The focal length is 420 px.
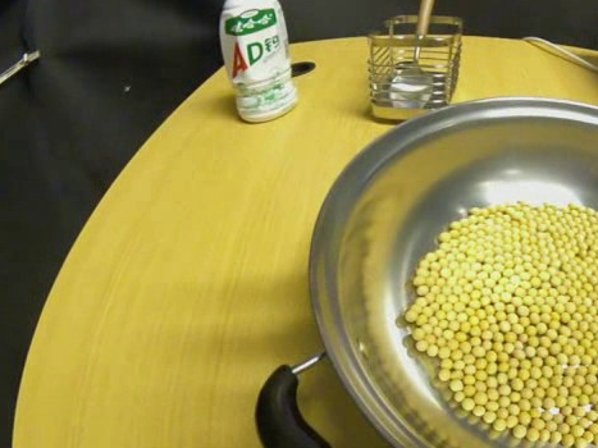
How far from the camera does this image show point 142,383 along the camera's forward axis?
0.235m

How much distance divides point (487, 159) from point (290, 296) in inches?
5.97

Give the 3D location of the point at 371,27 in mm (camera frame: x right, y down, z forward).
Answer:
(80, -416, 687)

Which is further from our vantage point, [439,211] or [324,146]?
[324,146]

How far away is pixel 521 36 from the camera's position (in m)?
0.639

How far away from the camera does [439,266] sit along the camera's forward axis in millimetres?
208

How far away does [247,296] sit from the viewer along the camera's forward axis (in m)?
0.265

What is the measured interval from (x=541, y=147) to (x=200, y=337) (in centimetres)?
24.7

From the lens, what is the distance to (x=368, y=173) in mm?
200

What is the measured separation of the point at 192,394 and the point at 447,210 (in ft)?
0.627

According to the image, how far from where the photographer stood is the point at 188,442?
0.656 ft

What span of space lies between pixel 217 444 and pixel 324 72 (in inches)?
19.20

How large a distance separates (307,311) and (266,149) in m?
0.206

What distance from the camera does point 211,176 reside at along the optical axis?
1.241 ft

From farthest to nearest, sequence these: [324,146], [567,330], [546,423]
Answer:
1. [324,146]
2. [567,330]
3. [546,423]

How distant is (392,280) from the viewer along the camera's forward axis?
7.87 inches

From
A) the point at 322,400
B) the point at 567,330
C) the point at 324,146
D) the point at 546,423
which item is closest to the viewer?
the point at 546,423

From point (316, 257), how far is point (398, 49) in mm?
259

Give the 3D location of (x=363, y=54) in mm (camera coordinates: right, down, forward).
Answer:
(61, -283, 564)

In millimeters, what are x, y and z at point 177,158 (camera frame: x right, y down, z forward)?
(-134, -82, 420)

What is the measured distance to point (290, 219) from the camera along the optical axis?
31.1 cm

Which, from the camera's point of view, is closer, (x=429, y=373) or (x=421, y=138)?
(x=429, y=373)
